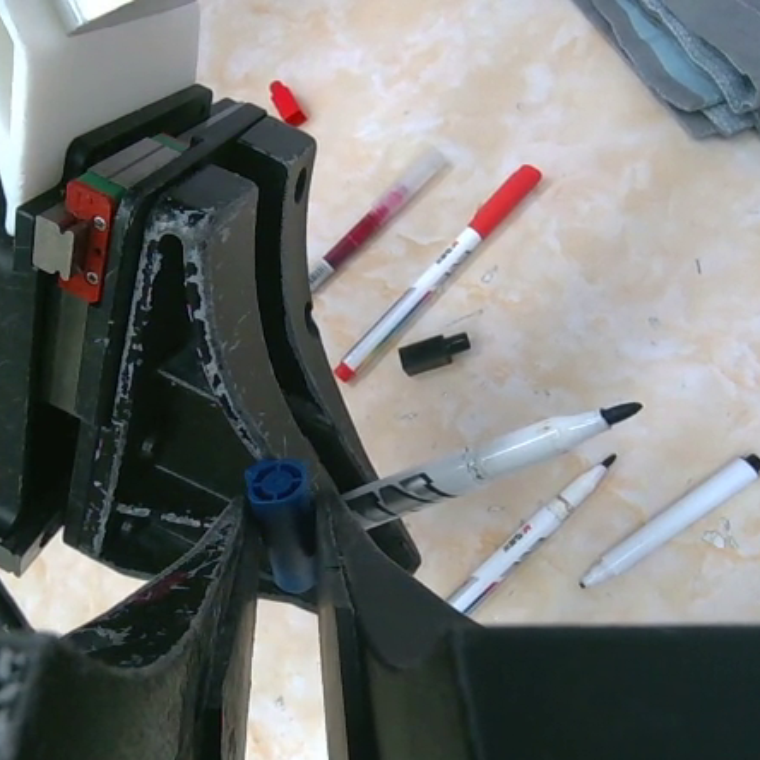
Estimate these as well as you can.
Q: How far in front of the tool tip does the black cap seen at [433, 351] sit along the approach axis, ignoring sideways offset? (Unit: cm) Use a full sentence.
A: In the gripper's forward direction, the gap from the tips to the black cap seen at [433, 351] measures 15.1 centimetres.
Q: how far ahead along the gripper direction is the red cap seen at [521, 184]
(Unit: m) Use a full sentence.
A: In the pointing direction, the distance still to close between the jaws and the red cap seen at [521, 184] is 0.219 metres.
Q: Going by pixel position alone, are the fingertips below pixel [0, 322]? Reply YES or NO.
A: YES.
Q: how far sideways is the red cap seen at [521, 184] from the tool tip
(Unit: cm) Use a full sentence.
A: The left/right gap between the gripper fingers and the red cap seen at [521, 184] measures 11.1 centimetres to the right.
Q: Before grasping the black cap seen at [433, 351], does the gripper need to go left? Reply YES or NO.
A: NO
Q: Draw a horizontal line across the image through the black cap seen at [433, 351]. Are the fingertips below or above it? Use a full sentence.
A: In the image, the fingertips are below the black cap seen at [433, 351].
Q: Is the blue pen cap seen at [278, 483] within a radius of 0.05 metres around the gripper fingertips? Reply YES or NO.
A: YES
